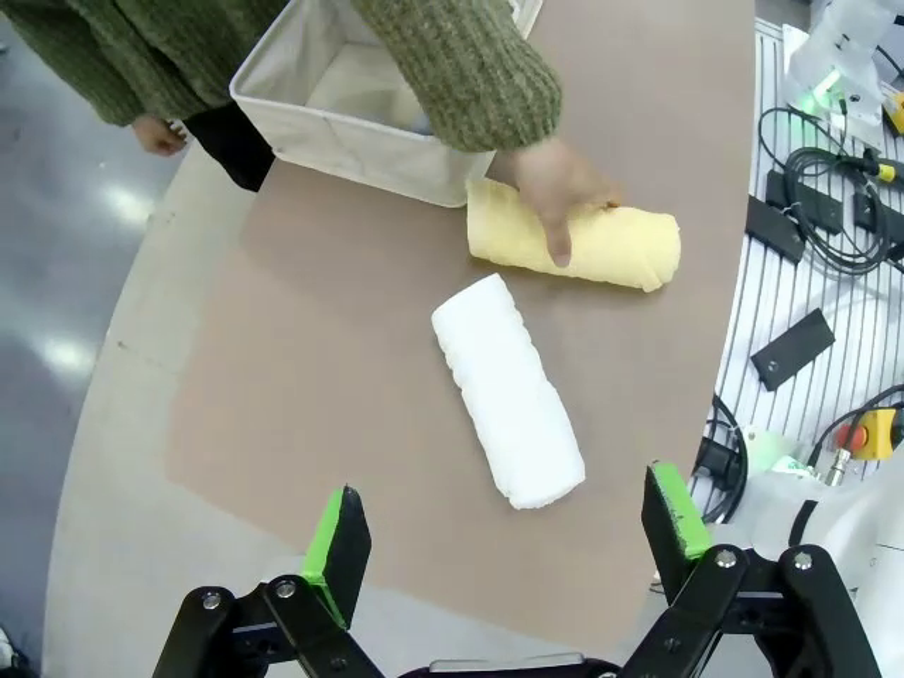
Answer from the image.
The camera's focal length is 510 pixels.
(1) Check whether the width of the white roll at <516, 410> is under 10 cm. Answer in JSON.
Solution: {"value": true}
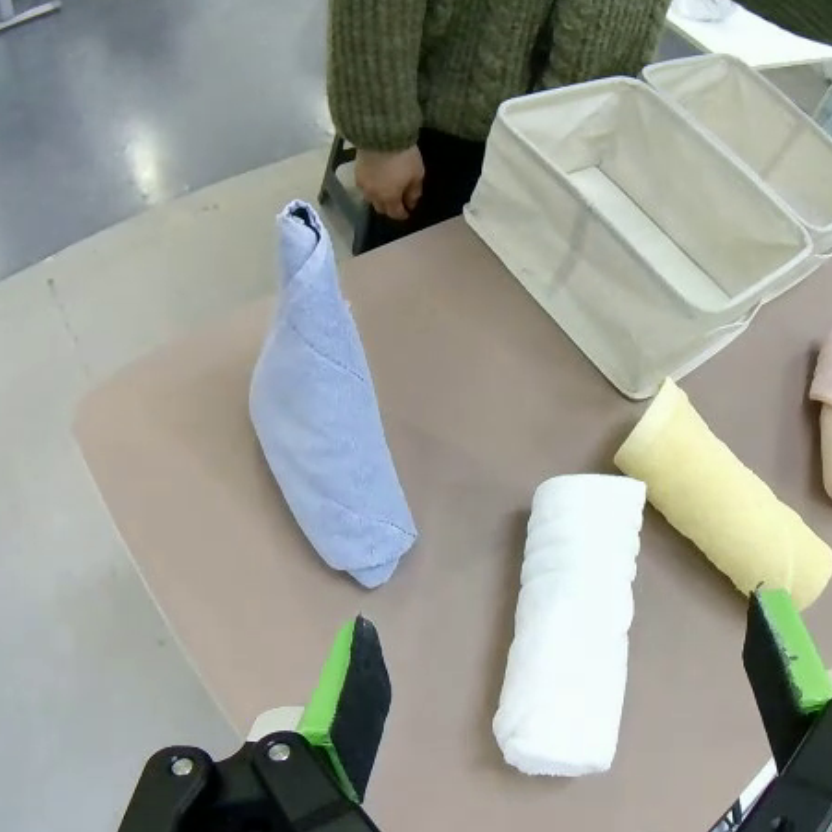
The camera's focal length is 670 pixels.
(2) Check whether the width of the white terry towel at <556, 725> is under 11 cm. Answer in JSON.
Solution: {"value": true}
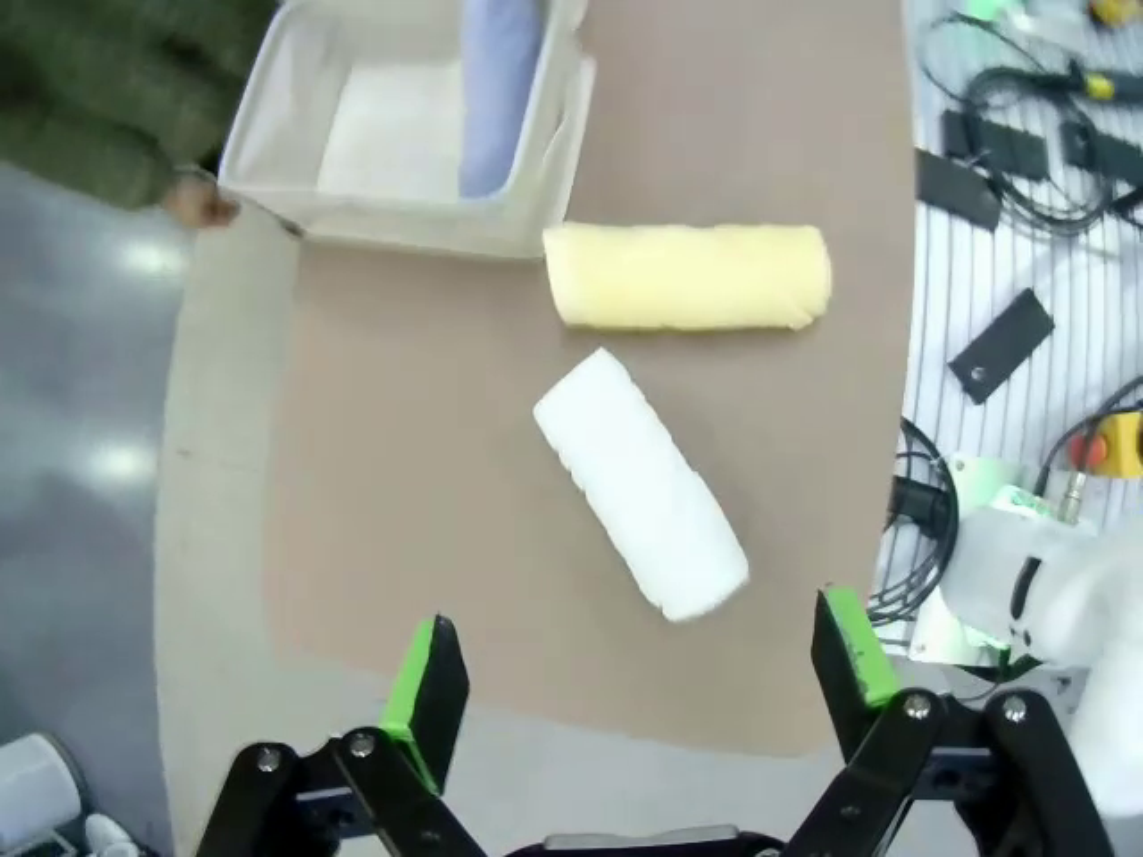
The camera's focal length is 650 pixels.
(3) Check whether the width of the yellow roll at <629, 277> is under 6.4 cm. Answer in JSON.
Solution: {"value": false}
